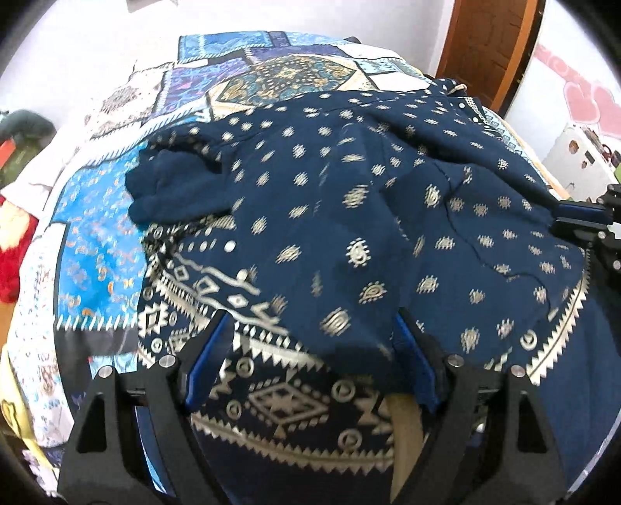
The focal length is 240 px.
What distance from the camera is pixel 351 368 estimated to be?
0.101 m

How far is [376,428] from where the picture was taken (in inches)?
3.32

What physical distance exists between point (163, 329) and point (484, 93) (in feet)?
7.252

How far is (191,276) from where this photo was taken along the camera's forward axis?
0.187 meters

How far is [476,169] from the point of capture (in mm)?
131

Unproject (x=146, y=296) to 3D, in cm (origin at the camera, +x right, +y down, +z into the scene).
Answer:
(-15.7, 4.4, 18.6)

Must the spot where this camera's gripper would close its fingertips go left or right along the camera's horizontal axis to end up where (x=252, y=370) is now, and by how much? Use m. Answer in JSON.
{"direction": "left", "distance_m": 0.035}

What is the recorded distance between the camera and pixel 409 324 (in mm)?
92

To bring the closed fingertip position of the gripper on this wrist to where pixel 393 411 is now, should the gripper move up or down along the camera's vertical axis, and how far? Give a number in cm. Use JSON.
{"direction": "down", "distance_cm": 3.8}

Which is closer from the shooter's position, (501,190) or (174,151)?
(501,190)

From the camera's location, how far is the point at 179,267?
201 mm

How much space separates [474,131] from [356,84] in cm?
19.4

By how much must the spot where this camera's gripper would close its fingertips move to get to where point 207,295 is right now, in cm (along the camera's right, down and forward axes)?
(-7.3, -0.3, 2.3)

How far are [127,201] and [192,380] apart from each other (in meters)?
0.284

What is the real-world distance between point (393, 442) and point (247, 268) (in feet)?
0.448

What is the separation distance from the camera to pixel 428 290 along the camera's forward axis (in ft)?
0.381

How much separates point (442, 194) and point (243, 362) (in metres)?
0.161

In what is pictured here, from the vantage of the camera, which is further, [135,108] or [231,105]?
[135,108]

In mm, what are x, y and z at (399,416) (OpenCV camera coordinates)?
(40, 75, 83)

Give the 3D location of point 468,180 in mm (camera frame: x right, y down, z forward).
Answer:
(106, -47, 130)

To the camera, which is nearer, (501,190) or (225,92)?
(501,190)

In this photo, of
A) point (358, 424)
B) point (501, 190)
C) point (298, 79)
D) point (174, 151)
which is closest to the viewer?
point (358, 424)

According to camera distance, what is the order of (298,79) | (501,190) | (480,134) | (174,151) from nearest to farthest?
1. (501,190)
2. (480,134)
3. (174,151)
4. (298,79)

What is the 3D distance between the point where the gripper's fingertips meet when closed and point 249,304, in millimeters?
43

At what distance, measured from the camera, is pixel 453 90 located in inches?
9.39

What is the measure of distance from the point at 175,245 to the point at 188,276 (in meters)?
0.044

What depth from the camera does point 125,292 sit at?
19.2cm
